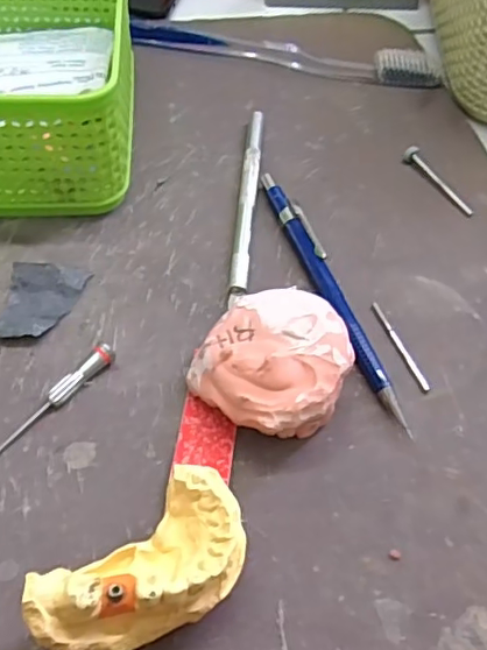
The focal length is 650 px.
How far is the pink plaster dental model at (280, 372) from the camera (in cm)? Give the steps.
Edge pixels: (325, 300), (236, 425)
Real span across the view: about 5.7 cm
Span in the image = sqrt((325 - 236)^2 + (425 - 300)^2) = 153 px
Depth = focal length * real span / span in the image = 650 * 5.7 / 153 = 24.2 cm
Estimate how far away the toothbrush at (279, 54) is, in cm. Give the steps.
Edge pixels: (132, 38), (439, 72)
Real span across the view: about 17.3 cm
Span in the image = sqrt((439 - 132)^2 + (72 - 38)^2) = 309 px
Depth = focal length * real span / span in the image = 650 * 17.3 / 309 = 36.4 cm
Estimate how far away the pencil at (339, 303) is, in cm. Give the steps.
Edge pixels: (267, 173), (408, 435)
Real span across the view: about 12.5 cm
Span in the image = sqrt((408 - 267)^2 + (435 - 173)^2) = 298 px
Depth = focal length * real span / span in the image = 650 * 12.5 / 298 = 27.3 cm
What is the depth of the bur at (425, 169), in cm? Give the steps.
Edge pixels: (406, 150), (472, 215)
Real span across the view: about 4.5 cm
Span in the image = sqrt((472 - 406)^2 + (215 - 150)^2) = 93 px
Depth = focal length * real span / span in the image = 650 * 4.5 / 93 = 31.5 cm
